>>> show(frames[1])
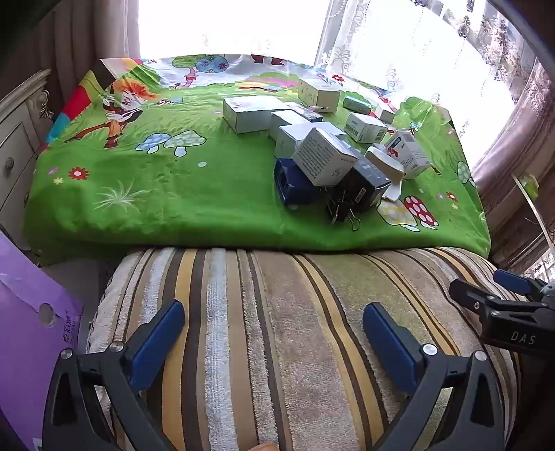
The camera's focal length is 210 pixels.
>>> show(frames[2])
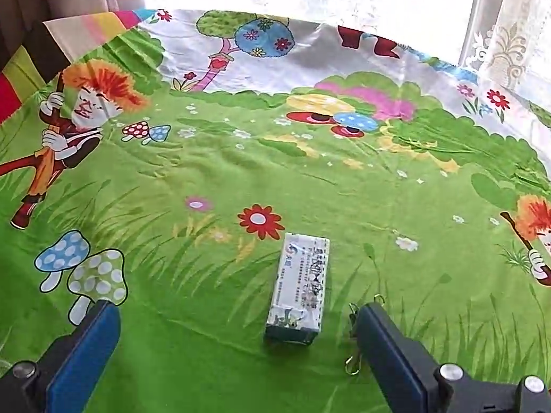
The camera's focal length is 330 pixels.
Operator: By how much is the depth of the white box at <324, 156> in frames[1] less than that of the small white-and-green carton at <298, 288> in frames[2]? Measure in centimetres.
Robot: 2.9 centimetres
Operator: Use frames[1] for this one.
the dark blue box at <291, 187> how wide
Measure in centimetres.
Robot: ~3.3 centimetres
